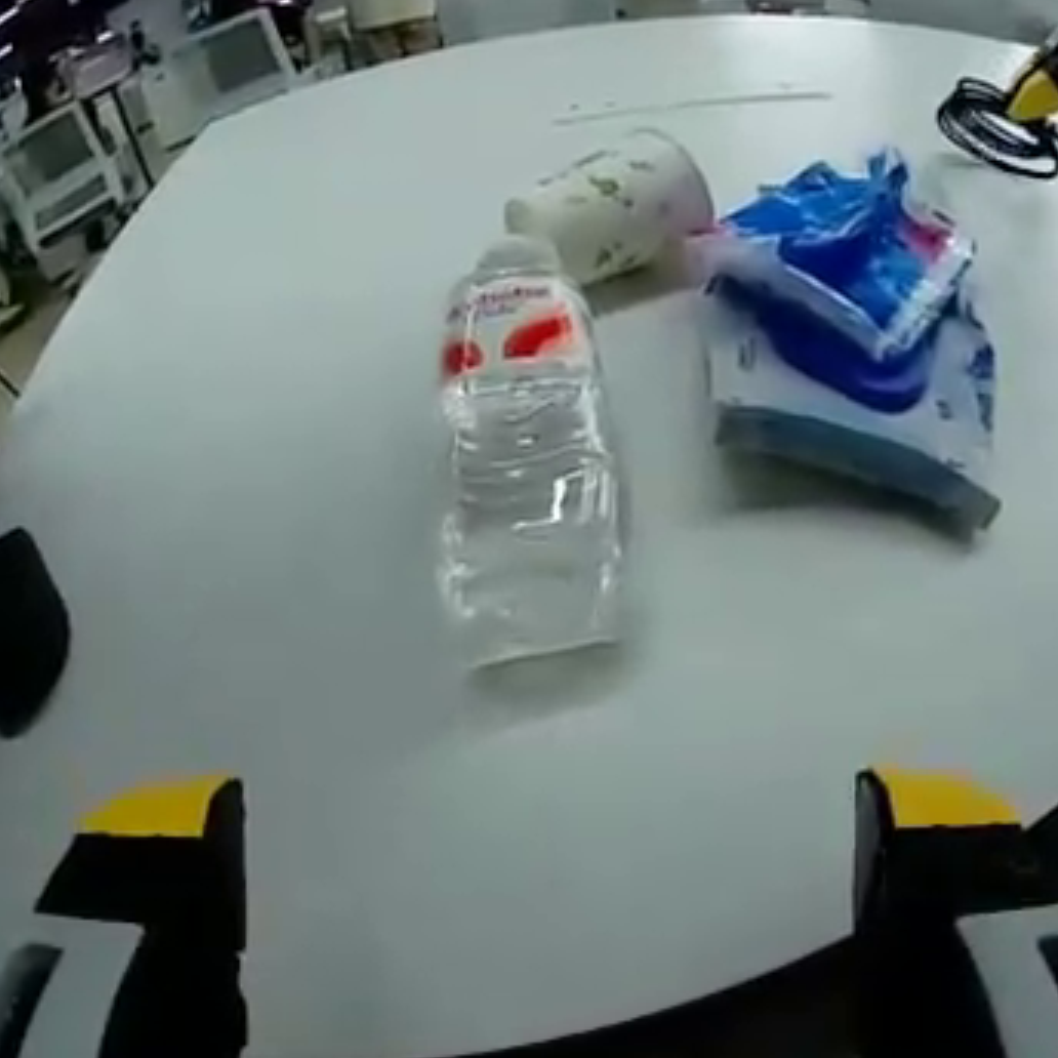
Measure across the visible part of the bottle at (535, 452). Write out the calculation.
True size ≈ 4.5 cm
Edges: (450, 452), (610, 452)
Size in the image = 610 - 450 = 160 px
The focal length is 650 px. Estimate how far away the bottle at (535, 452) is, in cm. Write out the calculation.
Depth = focal length * true size / size in the image = 650 * 4.5 / 160 = 18.3 cm
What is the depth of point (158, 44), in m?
2.220
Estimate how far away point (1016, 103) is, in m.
0.296
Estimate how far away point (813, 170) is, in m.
0.301
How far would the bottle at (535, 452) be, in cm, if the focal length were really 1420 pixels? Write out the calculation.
Depth = focal length * true size / size in the image = 1420 * 4.5 / 160 = 39.9 cm
